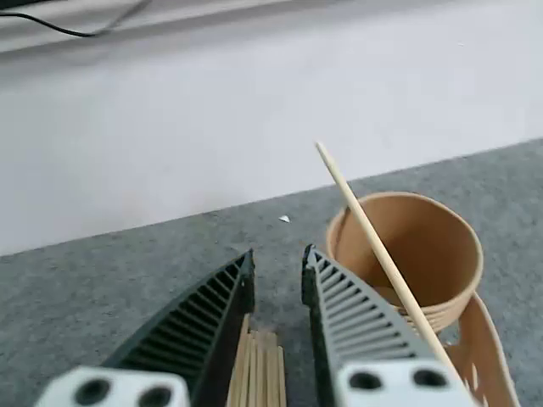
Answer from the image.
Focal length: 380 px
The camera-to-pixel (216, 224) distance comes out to 484 mm.
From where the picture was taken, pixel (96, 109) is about 394 mm away.
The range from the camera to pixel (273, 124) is 439 mm.
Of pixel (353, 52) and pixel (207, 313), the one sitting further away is pixel (353, 52).
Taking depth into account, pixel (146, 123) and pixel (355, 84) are 232 mm apart.
